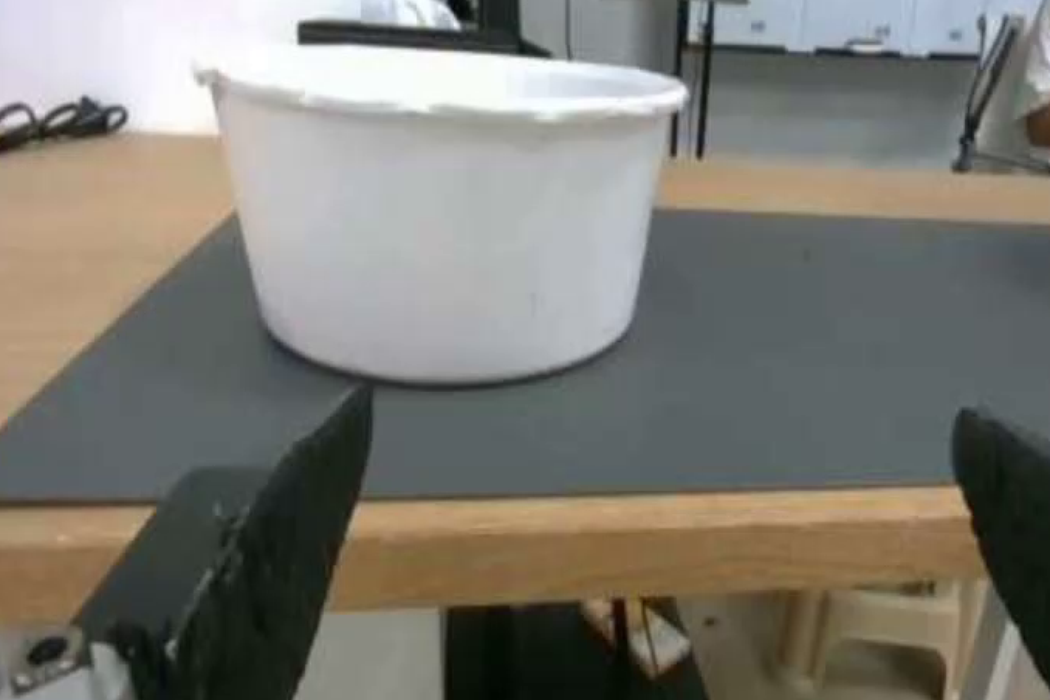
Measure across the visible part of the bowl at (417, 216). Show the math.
Physical span ≈ 18.8 cm
Edge pixels: (234, 205), (648, 230)
Span in pixels = √((648 - 234)² + (230 - 205)²) = 415 px
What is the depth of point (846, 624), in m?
1.45
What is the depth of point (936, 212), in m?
0.73
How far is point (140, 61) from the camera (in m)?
0.79
